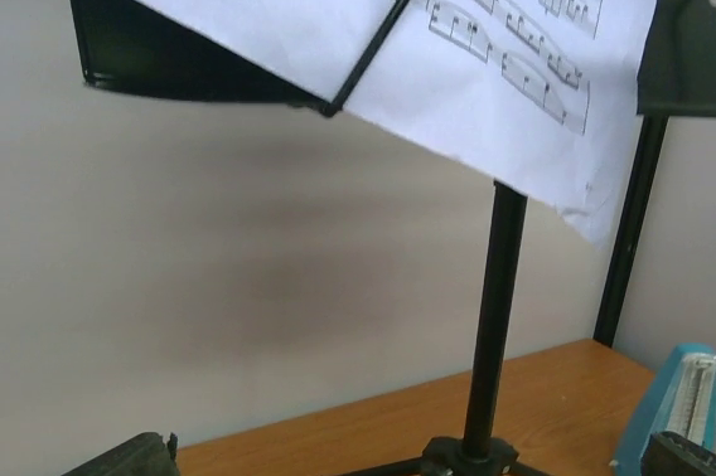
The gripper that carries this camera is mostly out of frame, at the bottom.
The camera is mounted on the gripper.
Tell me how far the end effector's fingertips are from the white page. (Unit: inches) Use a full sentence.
The distance separating the white page from the fingertips is 5.0 in.
